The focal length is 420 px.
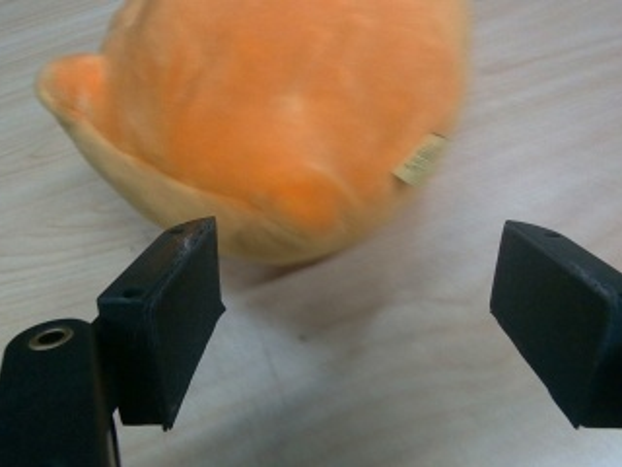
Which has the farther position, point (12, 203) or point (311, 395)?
point (12, 203)

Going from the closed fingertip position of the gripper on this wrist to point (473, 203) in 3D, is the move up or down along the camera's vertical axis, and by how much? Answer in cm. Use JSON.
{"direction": "up", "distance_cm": 2.1}

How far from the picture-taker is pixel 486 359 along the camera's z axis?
0.498 feet

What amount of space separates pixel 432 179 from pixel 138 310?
0.505ft

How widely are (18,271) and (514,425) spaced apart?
217 millimetres

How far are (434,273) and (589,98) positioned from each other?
0.123m

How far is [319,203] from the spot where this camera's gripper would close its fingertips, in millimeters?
20

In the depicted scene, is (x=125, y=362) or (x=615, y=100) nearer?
(x=125, y=362)

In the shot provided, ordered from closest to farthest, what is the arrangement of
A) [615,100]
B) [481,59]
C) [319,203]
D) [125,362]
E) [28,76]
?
1. [125,362]
2. [319,203]
3. [615,100]
4. [481,59]
5. [28,76]

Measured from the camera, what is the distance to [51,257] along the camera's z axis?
19.8 centimetres

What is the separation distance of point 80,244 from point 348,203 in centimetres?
13.9

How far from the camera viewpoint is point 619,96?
0.655 ft

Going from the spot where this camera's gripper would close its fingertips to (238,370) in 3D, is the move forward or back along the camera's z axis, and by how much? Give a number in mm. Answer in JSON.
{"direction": "forward", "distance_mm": 48}

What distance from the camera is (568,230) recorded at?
0.171 meters

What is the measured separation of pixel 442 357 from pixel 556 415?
0.041 metres

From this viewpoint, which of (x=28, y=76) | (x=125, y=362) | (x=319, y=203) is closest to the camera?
(x=125, y=362)

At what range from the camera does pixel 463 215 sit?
18.0 cm

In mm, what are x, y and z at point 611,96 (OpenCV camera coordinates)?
(146, -66, 200)

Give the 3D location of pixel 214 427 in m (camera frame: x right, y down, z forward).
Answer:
(-0.035, 0.070, 0.153)

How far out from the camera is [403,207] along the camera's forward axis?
0.602ft

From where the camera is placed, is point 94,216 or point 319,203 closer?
point 319,203

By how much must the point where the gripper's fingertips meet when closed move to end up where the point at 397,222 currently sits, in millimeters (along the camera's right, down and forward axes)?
(26, -12, 70)

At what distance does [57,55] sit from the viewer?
272 millimetres

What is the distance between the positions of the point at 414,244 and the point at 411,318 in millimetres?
32

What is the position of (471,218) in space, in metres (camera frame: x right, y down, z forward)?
(0.069, -0.006, 0.179)

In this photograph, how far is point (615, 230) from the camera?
0.552 feet

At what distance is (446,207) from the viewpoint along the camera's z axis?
0.602 feet
